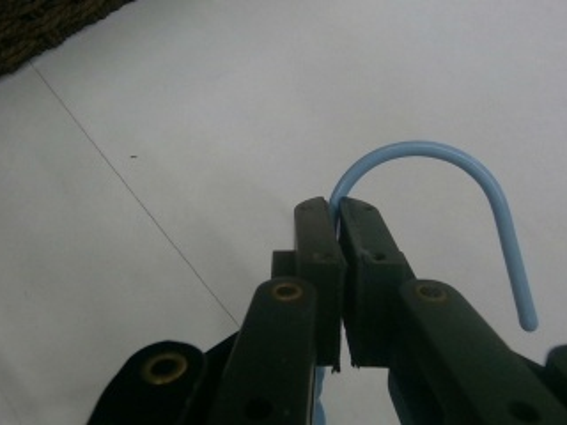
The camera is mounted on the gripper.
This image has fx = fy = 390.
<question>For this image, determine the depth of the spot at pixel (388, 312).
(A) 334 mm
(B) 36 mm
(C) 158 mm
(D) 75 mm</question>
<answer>D</answer>
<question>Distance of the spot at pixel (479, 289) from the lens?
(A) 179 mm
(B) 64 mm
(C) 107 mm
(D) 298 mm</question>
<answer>A</answer>
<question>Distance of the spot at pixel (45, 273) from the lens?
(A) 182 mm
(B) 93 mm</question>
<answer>A</answer>
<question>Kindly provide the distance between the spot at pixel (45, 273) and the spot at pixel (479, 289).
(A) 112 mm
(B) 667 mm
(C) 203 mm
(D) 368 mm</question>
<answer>C</answer>
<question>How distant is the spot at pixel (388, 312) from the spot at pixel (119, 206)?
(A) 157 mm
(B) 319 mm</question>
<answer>A</answer>
